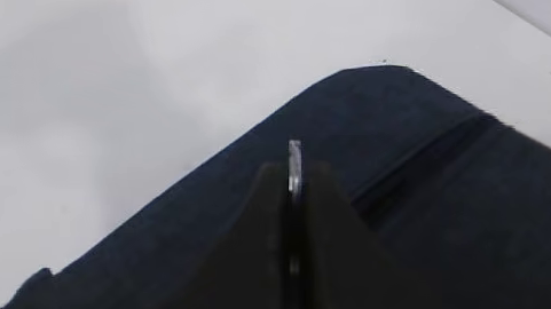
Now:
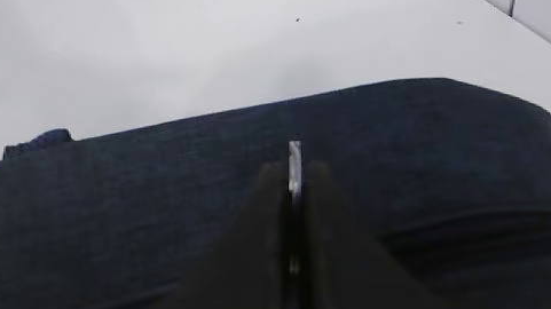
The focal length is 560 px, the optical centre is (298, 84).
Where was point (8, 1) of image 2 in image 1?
[95, 31]
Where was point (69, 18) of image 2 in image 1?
[156, 50]
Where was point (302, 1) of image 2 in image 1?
[388, 43]
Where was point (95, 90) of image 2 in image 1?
[187, 120]
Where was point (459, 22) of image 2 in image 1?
[550, 70]
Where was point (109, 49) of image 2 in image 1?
[198, 81]
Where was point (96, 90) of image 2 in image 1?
[188, 120]
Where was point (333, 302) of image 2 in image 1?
on the gripper
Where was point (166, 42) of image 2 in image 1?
[254, 77]
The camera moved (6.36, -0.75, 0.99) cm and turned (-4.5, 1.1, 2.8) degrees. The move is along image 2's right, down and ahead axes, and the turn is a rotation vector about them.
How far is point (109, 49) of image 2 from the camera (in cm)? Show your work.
Match in image 1: (198, 81)
Lens distortion: small
With the camera's turn undone = (198, 81) rotated by (4.5, -1.1, -2.8) degrees = (185, 42)
Parallax in x = 185 − 109 = 76 px
Pixels from centre = 185 − 298 = -113 px
Depth = (focal length × move right − pixels from centre × move ahead) / parallax = (560 × 6.36 − (-113) × 0.99) / 76 = (3561.6 − (-111.87)) / 76 = 3673.47 / 76 = 48.3 cm
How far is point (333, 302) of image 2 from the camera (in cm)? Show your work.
Match in image 1: it moves with the camera, so can't triangulate
Depth by eye ≈ 7.1 cm
